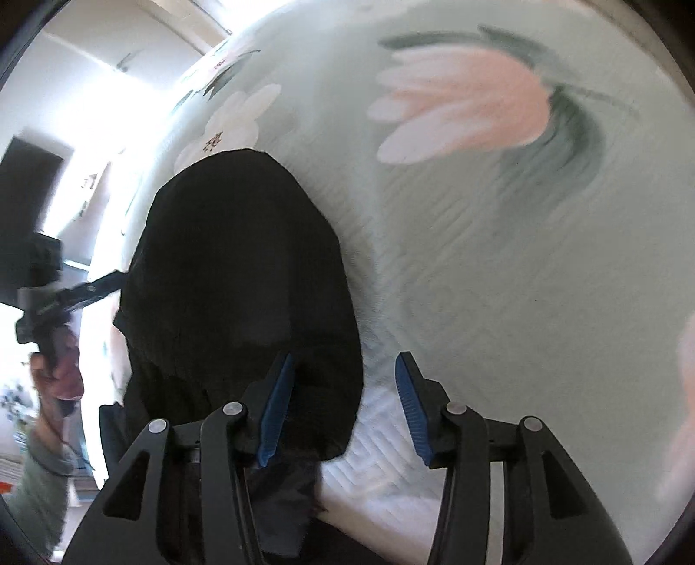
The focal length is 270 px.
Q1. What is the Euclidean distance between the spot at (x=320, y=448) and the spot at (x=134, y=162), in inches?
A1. Approximately 30.6in

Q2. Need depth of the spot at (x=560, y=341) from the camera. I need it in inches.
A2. Approximately 3.8in

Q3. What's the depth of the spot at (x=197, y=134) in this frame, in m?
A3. Approximately 0.297m

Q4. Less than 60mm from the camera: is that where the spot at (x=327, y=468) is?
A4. No

